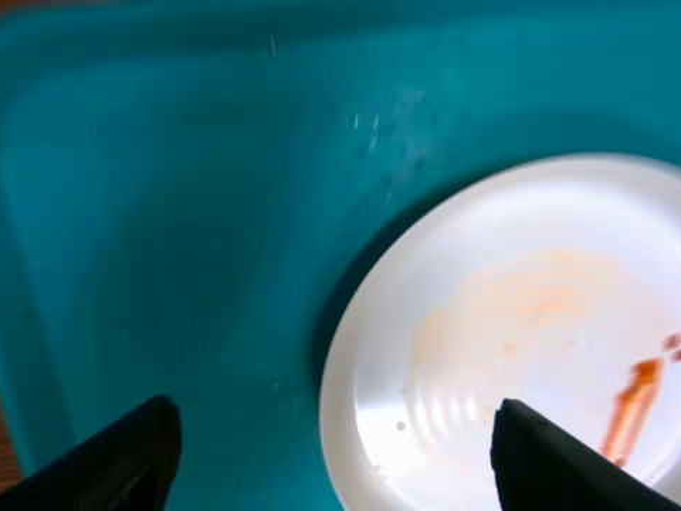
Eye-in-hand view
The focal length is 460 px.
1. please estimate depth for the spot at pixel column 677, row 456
21.8 cm, roughly.
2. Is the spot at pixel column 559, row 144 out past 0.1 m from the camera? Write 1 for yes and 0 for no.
1
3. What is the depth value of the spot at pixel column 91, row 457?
Roughly 6.6 cm.
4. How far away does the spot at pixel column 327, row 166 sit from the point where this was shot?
Maybe 17.4 cm.
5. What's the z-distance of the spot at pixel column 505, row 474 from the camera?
Around 9.0 cm.
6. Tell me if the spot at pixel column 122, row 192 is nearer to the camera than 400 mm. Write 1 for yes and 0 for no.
1
